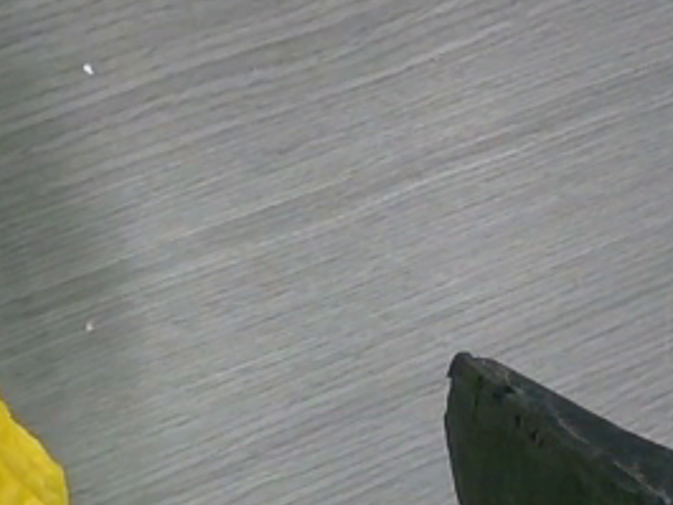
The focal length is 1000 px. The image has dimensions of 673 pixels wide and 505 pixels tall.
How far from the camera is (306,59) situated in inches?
11.74

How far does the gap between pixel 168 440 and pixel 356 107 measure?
0.114 metres

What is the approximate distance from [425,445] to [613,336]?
0.075 m

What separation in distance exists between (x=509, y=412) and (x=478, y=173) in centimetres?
20.2

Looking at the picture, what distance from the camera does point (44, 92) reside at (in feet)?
0.886

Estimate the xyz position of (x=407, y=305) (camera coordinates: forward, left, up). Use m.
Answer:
(0.317, -0.021, -0.017)

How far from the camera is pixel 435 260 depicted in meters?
0.319

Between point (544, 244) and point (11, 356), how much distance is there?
0.172m

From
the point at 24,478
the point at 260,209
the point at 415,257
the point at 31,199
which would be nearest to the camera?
the point at 24,478

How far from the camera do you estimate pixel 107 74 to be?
0.906ft

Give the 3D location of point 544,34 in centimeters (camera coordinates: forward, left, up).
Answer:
(32.8, -6.4, 6.9)

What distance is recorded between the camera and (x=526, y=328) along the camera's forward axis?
0.334m

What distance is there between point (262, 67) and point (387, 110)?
4.2 centimetres

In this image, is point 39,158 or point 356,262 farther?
point 356,262

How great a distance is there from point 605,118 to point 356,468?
0.139 metres

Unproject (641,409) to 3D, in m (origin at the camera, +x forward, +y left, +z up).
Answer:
(0.353, -0.101, -0.053)

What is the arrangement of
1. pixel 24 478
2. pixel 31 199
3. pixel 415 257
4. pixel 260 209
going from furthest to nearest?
pixel 415 257 → pixel 260 209 → pixel 31 199 → pixel 24 478

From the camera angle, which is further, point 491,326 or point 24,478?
point 491,326

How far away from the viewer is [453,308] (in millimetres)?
323

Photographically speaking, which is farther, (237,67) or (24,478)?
(237,67)

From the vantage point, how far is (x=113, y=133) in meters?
0.278

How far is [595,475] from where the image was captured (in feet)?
0.338

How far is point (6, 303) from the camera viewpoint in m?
0.270
